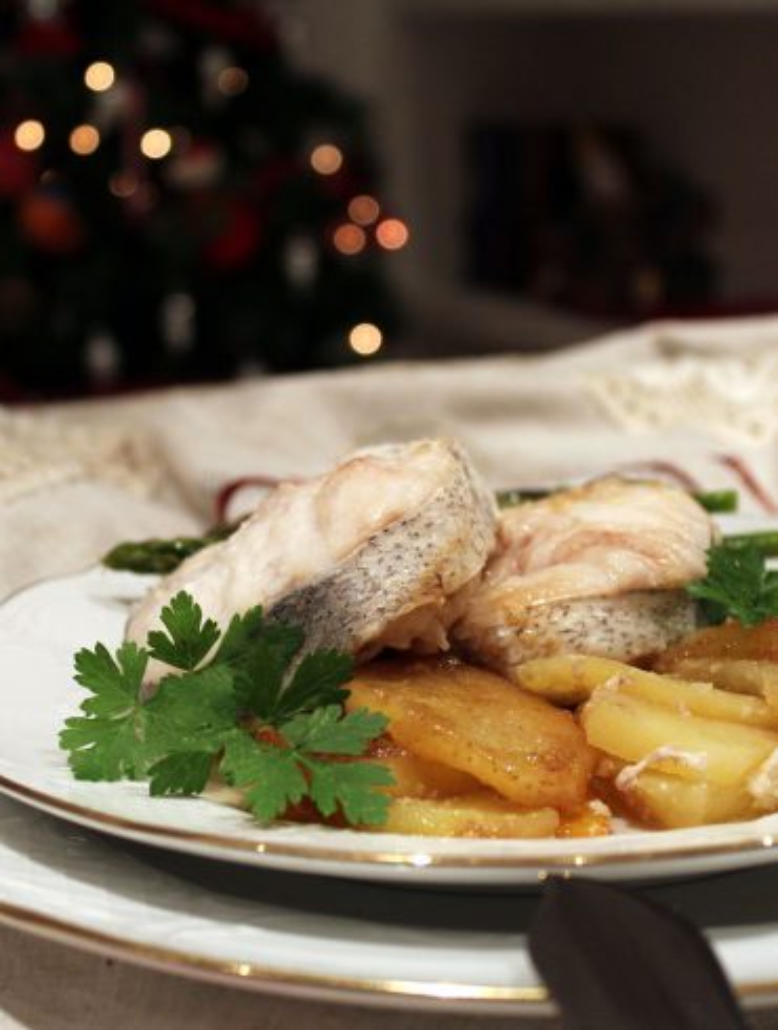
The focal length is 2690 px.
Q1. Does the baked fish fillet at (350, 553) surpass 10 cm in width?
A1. no

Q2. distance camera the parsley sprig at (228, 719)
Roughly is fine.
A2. 58 cm

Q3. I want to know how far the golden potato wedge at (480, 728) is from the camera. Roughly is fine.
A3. 57 cm

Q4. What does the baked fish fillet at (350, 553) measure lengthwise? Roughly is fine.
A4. 9 cm

